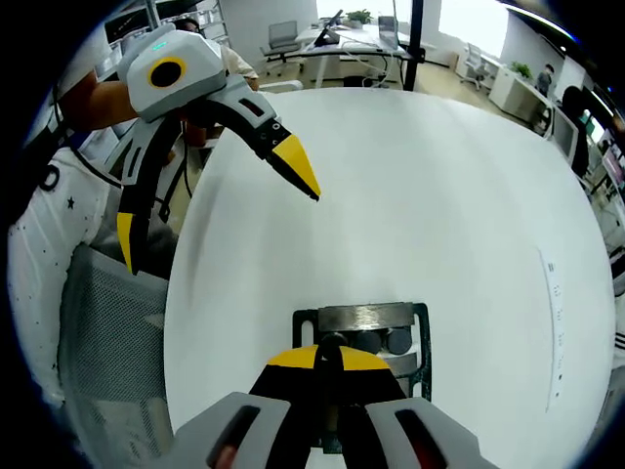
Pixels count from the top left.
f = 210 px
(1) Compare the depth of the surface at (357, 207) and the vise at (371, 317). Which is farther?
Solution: I think the surface at (357, 207).
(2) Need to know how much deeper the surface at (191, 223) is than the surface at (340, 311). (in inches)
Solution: Something like 4.1 inches.
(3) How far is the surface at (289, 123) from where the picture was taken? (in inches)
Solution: 13.5 inches.
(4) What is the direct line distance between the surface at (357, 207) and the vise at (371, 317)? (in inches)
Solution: About 5.6 inches.
